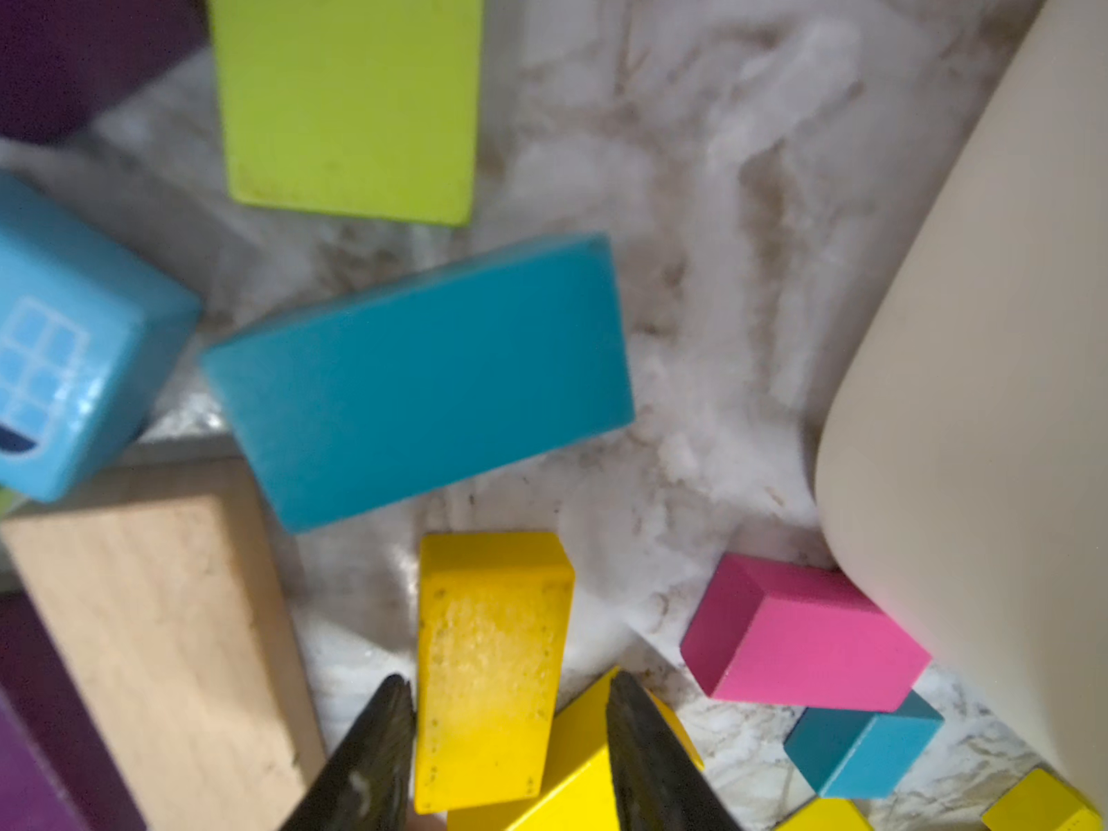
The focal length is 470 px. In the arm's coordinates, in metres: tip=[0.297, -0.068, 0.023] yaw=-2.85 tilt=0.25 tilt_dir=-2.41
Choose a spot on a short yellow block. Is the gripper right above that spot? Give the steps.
Short yellow block: at (487, 669)
Spot straight below the gripper: (512, 697)
Gap right in the image ≈ -0.005 m
Gap up in the image ≈ 0.011 m
Image right, in the arm's axes = (cos(yaw), sin(yaw)) = (cos(-2.85), sin(-2.85)) = (-0.958, -0.287)
Image up, in the arm's axes = (-sin(yaw), cos(yaw)) = (0.287, -0.958)
Move = gap right × image right + gap up × image up = -0.005 × (-0.958, -0.287) + 0.011 × (0.287, -0.958) = (0.008, -0.009) m
Target = tip + move = (0.297, -0.068) + (0.008, -0.009) = (0.305, -0.077) m
Distance to move = √(0.008² + (-0.009)²) = 0.012 m
Lined up (within 0.02 m)? 0.012 < 0.02, so yes
